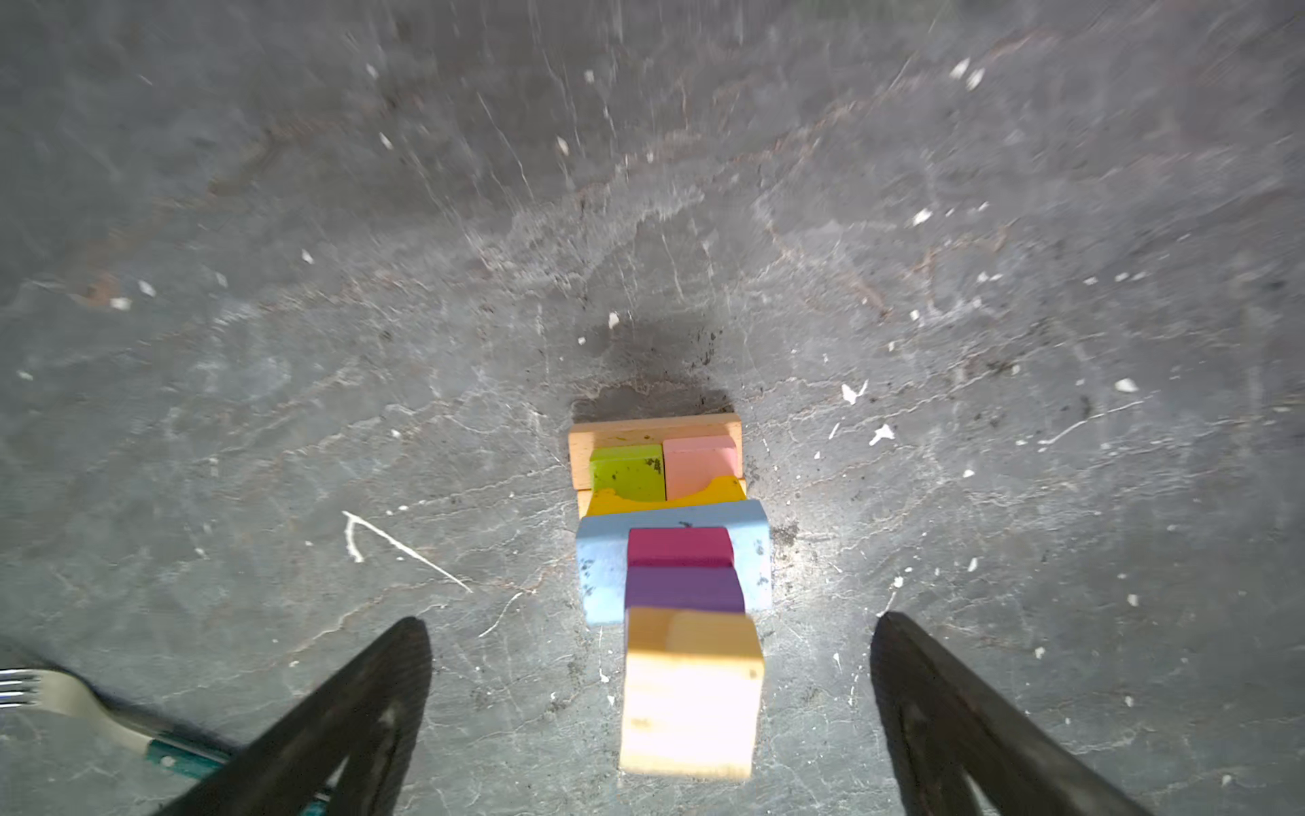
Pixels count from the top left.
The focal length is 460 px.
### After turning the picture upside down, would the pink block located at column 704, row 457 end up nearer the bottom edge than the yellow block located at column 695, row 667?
yes

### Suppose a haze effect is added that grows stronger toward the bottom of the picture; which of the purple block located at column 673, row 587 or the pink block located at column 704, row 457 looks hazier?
the purple block

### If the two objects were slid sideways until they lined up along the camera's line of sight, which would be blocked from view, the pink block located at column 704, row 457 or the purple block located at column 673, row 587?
the pink block

